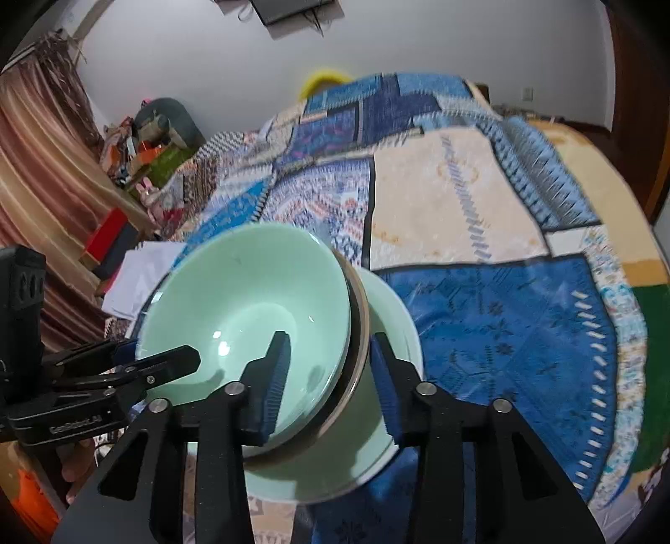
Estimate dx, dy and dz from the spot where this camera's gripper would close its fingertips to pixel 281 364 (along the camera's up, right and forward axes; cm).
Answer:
(0.3, -1.9, -3.2)

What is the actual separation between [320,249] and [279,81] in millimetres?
1556

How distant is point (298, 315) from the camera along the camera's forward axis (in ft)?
0.558

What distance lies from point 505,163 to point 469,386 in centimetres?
27.0

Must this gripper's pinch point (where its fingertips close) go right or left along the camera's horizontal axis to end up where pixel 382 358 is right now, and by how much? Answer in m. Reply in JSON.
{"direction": "right", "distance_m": 0.021}

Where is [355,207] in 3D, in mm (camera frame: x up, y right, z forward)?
(80, 31, 285)

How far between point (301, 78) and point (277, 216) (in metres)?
1.350

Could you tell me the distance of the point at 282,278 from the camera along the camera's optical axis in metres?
0.176

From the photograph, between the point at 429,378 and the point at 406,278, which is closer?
the point at 429,378

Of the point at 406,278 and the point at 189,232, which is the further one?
the point at 189,232

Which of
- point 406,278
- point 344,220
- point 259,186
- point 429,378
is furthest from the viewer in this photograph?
point 259,186

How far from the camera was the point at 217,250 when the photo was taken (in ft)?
0.579

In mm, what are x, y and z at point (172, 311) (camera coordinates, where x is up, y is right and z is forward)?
(-25, -115, 166)

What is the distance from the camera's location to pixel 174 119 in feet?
4.009

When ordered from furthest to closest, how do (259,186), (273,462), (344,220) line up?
(259,186) → (344,220) → (273,462)

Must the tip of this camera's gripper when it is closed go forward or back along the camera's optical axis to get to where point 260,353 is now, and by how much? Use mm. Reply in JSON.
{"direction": "forward", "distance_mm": 40}

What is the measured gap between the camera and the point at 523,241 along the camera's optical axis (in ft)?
0.598

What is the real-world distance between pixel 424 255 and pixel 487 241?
6.2 centimetres

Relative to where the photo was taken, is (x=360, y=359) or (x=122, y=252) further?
(x=122, y=252)

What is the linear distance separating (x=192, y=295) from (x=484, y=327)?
0.216 metres

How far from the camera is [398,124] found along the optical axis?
451mm

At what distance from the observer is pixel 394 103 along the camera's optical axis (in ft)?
1.650

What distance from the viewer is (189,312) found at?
0.174 metres

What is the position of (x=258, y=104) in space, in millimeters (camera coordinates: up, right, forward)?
(1078, -427, 1304)

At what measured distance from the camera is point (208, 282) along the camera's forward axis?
180 mm

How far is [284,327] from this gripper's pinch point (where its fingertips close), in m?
0.054

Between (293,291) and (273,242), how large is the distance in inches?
1.41
